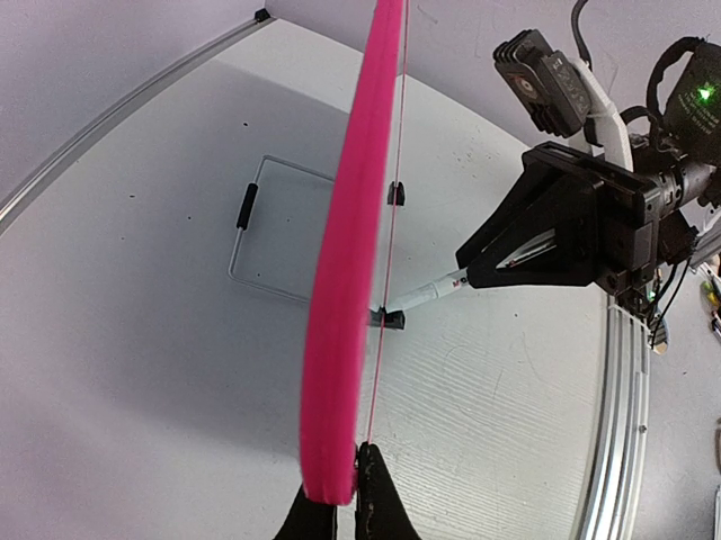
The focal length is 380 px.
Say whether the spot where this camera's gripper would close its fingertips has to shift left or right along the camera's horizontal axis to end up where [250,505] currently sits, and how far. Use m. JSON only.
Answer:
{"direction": "left", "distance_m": 0.079}

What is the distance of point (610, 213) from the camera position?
17.3 centimetres

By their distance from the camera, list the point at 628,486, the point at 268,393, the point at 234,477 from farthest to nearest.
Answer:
the point at 628,486 → the point at 268,393 → the point at 234,477

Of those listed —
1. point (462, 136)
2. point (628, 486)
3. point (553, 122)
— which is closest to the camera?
point (553, 122)

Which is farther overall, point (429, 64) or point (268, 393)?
point (429, 64)

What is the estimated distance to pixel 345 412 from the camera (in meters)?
0.050

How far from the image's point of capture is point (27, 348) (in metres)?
0.251

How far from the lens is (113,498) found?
0.222 metres

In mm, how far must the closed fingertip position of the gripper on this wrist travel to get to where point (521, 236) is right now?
148

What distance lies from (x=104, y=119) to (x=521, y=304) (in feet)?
1.878

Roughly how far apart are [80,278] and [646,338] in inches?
28.86

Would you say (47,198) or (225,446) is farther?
(47,198)

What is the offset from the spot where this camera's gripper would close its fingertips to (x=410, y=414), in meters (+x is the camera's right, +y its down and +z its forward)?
(0.055, 0.087, 0.237)

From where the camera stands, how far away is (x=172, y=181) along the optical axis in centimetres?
37.7

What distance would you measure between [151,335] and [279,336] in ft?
0.376

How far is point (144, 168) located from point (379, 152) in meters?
0.409

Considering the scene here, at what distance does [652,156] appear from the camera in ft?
0.586

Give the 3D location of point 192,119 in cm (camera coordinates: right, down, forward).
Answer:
(-19.8, -17.9, 43.0)

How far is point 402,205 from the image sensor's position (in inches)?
17.85

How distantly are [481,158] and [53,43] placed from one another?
0.595m

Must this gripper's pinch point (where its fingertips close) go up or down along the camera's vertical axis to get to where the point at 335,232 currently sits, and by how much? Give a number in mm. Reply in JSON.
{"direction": "up", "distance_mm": 56}

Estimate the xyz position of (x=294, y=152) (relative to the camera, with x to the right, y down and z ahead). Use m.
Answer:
(-0.068, -0.134, 0.446)

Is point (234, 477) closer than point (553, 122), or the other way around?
point (553, 122)

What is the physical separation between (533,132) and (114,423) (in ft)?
2.443

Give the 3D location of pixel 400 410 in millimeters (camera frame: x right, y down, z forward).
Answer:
(45, 134, 330)

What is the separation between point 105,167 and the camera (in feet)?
1.187

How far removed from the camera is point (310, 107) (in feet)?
1.634
